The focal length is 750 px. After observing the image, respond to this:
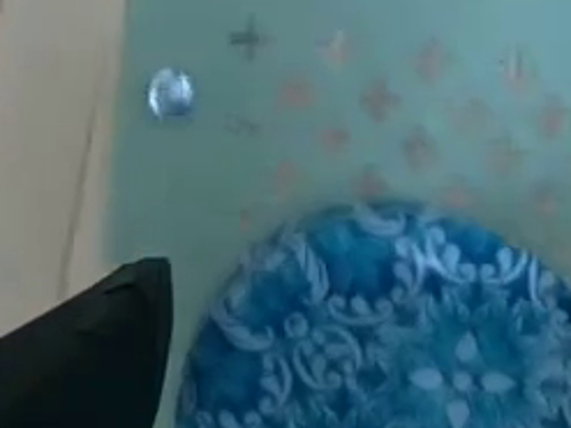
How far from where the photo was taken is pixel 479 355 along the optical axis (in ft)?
0.330

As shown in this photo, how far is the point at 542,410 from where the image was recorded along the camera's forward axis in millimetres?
101

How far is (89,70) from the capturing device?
0.284m

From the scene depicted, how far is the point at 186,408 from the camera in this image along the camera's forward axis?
0.105 metres

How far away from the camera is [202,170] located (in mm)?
133

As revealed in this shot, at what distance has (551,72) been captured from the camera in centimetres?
13.0

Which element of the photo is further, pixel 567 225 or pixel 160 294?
pixel 567 225

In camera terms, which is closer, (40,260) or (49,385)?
(49,385)

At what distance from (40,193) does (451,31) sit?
0.665 ft

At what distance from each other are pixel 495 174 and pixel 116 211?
68 mm

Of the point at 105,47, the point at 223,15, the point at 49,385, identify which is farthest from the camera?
the point at 105,47

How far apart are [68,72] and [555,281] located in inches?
8.97

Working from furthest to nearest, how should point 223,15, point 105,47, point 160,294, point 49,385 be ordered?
point 105,47
point 223,15
point 160,294
point 49,385

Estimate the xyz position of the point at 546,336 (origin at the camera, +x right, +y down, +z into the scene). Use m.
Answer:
(0.036, 0.017, 0.101)

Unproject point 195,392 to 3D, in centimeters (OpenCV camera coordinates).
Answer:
(-1.2, 2.4, 10.4)

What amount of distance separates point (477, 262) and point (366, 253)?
0.015m

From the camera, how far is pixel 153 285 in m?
0.099

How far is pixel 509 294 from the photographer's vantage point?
0.331 feet

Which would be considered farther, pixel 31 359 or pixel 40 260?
pixel 40 260

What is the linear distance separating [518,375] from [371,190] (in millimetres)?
45

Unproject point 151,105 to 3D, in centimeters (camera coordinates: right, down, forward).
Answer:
(-2.4, -1.9, 13.2)

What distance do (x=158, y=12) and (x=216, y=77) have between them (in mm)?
15

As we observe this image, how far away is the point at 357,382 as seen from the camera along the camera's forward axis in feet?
0.332
